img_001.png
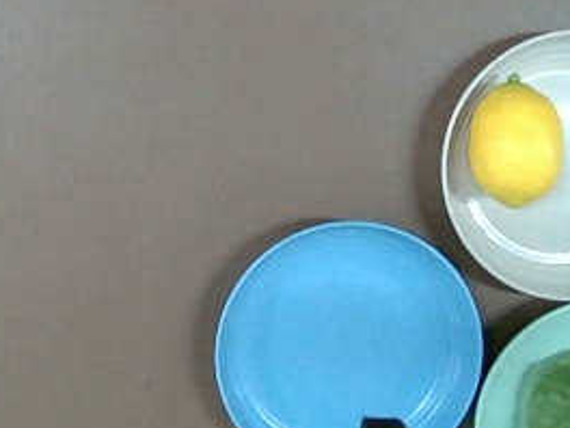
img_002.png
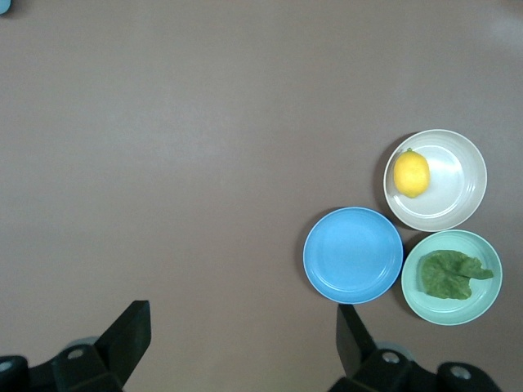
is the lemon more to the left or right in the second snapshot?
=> Right
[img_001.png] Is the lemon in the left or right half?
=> Right
